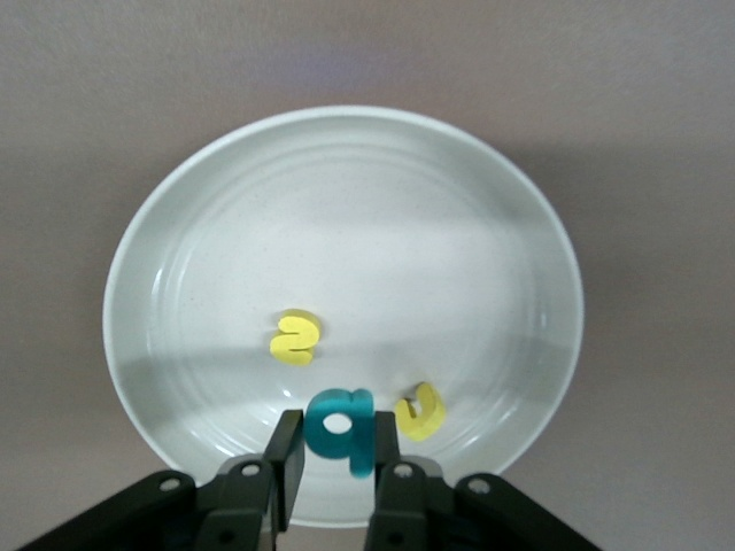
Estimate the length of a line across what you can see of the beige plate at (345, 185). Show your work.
Physical span: about 19.0 cm
Edge pixels: (105, 292), (583, 296)
Span in the image = sqrt((583 - 105)^2 + (296 - 292)^2) = 478 px
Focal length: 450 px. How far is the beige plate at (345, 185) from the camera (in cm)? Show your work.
Depth = focal length * physical span / span in the image = 450 * 19.0 / 478 = 17.9 cm
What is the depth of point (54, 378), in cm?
21.1
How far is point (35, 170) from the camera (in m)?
0.177
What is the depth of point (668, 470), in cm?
26.3
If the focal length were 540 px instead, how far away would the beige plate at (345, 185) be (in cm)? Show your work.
Depth = focal length * physical span / span in the image = 540 * 19.0 / 478 = 21.5 cm
